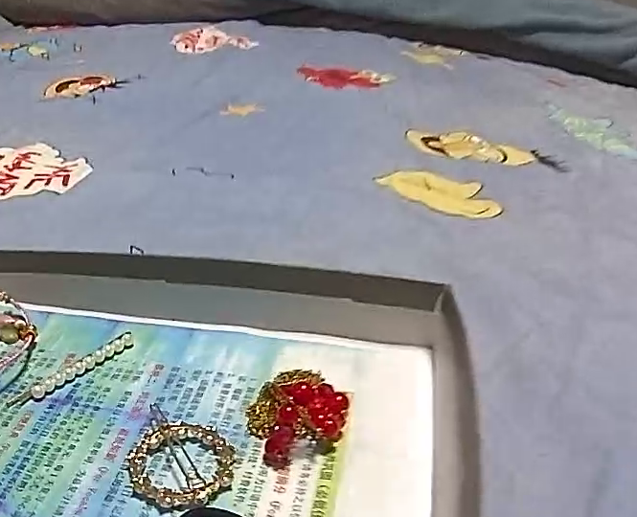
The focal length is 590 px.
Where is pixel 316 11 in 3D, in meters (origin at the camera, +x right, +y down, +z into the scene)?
(0.014, -0.500, 1.116)

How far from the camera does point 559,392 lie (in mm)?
256

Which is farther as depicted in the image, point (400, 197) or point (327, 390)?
point (400, 197)

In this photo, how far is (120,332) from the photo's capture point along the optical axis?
0.899 ft

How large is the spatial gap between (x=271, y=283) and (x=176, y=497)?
0.111 m

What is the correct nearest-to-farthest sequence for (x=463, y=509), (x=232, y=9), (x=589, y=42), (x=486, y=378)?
(x=463, y=509) → (x=486, y=378) → (x=589, y=42) → (x=232, y=9)

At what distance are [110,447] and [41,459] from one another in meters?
0.028

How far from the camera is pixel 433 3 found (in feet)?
3.563

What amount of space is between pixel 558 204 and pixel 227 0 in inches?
34.83

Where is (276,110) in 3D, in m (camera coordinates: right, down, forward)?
(-0.040, -0.159, 0.617)

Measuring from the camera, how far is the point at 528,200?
0.456 meters

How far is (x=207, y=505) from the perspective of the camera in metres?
0.187

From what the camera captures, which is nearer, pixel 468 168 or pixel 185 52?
pixel 468 168

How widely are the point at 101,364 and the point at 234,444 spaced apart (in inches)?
3.18

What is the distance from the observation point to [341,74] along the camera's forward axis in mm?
791

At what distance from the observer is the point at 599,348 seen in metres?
0.289

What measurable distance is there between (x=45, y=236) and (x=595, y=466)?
1.138ft

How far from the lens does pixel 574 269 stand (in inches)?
14.30

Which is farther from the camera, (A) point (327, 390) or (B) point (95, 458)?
(A) point (327, 390)

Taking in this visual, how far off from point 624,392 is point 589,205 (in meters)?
0.247

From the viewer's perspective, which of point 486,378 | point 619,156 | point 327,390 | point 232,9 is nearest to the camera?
point 327,390

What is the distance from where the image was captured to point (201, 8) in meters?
1.111

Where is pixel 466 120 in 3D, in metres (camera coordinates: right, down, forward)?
(0.169, -0.159, 0.644)
